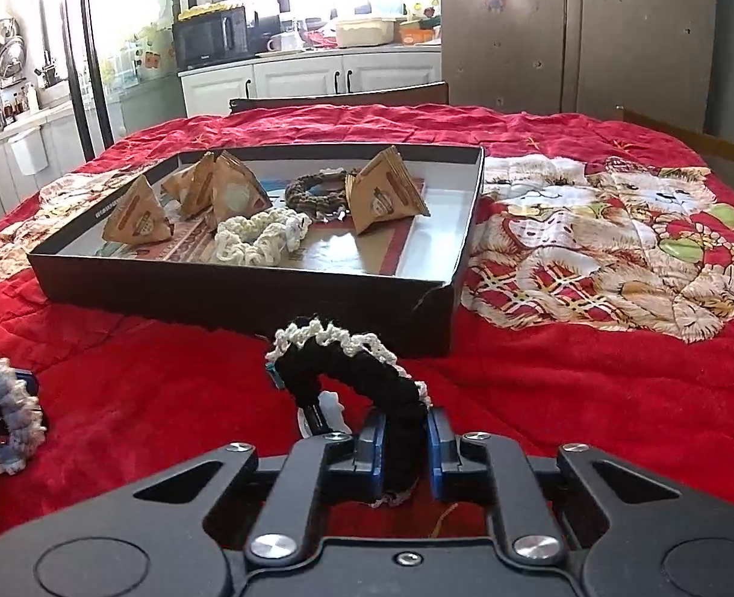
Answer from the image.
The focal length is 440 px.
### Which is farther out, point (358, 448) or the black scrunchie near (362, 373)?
the black scrunchie near (362, 373)

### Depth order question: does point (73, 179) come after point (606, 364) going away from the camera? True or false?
true

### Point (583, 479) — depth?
about 0.070 meters

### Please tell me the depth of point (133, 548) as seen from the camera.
about 0.050 meters

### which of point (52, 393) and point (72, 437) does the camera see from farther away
point (52, 393)

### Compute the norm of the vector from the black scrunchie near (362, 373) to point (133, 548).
about 0.086 meters

